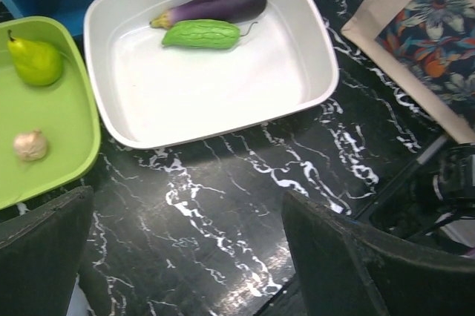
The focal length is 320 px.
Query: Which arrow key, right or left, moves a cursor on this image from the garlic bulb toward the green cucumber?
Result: right
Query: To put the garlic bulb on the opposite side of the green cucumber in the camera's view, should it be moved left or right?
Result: right
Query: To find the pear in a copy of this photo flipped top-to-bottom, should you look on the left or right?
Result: left
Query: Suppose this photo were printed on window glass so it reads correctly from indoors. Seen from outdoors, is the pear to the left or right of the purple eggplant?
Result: right
